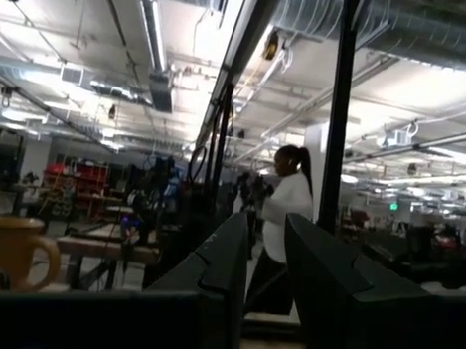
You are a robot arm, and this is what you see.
left or right from the gripper to the amber-yellow mug at (x=11, y=233):
left
forward reach from the jaw tips to the amber-yellow mug at (x=11, y=233):
22.7 cm
gripper line to the amber-yellow mug at (x=11, y=233), vertical (wrist cam):
down 13.7 cm
